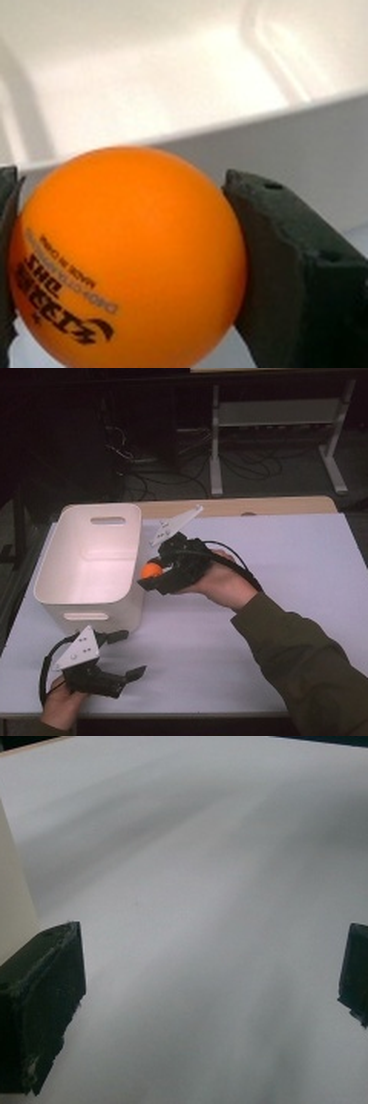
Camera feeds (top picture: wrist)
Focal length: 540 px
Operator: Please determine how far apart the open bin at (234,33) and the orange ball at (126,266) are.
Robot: A string stretched from the open bin at (234,33) to the orange ball at (126,266) would measure 0.336 m.
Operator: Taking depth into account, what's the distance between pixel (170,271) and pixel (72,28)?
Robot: Straight-line distance, pixel (170,271) to pixel (72,28): 0.286 m.
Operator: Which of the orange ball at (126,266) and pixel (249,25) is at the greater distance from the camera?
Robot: Between the orange ball at (126,266) and pixel (249,25), the greater distance from the camera belongs to pixel (249,25).
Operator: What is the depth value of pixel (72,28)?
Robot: The z-distance from the camera to pixel (72,28) is 0.325 m.
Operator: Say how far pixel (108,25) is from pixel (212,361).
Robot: Going straight from pixel (108,25) to pixel (212,361) covers 0.209 m.
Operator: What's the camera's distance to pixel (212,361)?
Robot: Pixel (212,361) sits 0.267 m from the camera.
